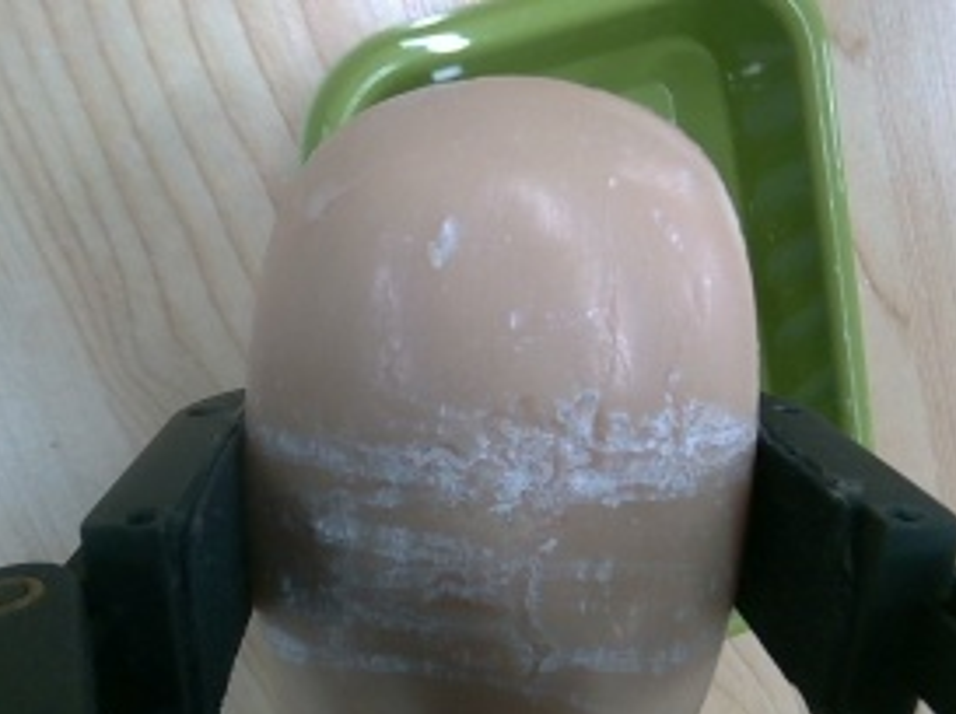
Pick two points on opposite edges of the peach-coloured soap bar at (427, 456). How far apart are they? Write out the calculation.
Actual size ≈ 5.4 cm
Edges: (246, 456), (751, 456)
Apparent size = 751 − 246 = 505 px
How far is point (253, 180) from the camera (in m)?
0.154
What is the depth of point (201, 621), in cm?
7.2
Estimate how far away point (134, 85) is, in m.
0.146
